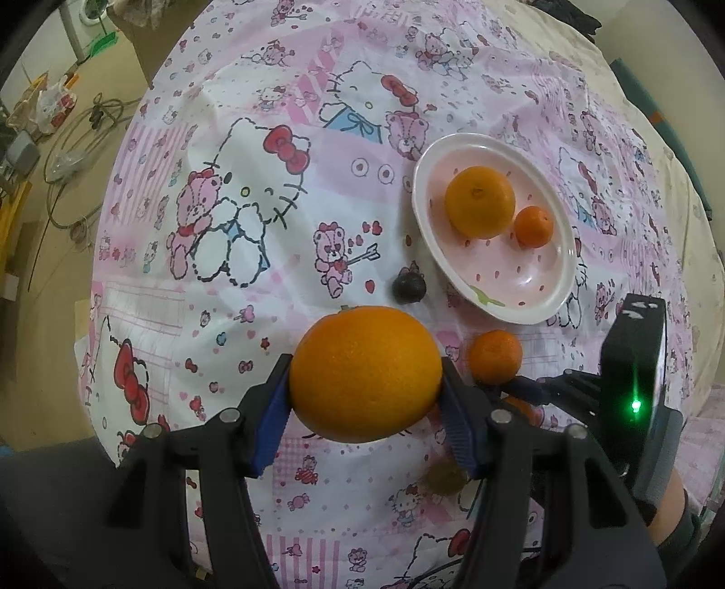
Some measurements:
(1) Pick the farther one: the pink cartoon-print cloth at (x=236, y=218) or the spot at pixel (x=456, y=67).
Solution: The spot at pixel (x=456, y=67).
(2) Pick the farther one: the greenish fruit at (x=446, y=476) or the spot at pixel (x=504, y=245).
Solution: The spot at pixel (x=504, y=245).
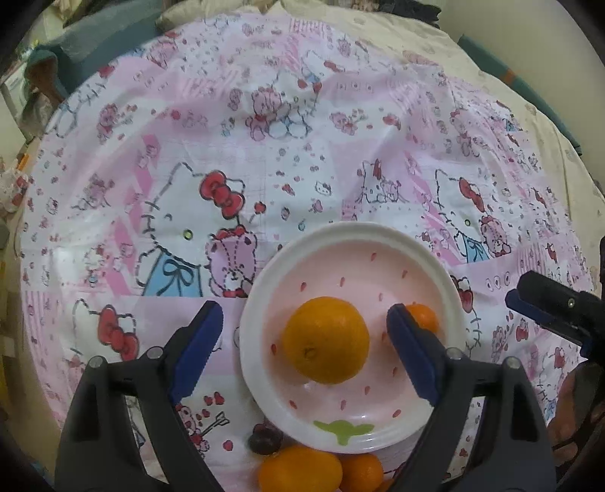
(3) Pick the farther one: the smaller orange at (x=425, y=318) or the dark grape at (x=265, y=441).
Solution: The smaller orange.
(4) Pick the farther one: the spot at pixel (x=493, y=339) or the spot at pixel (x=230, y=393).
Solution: The spot at pixel (x=493, y=339).
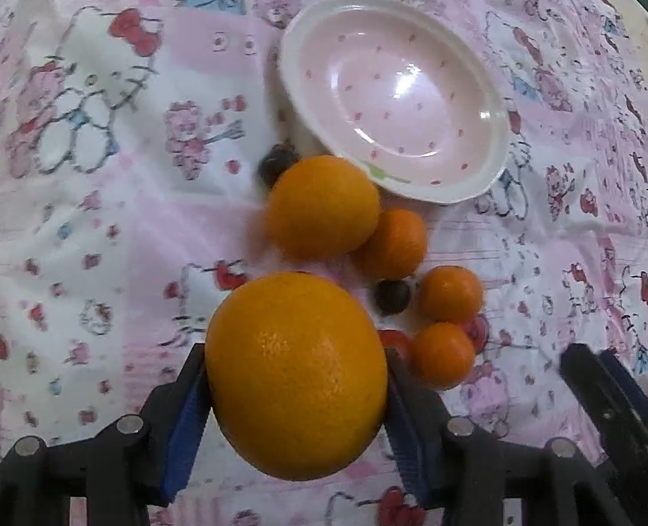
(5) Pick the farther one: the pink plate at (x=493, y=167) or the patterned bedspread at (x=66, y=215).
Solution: The pink plate.
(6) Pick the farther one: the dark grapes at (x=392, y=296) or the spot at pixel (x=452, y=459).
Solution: The dark grapes at (x=392, y=296).
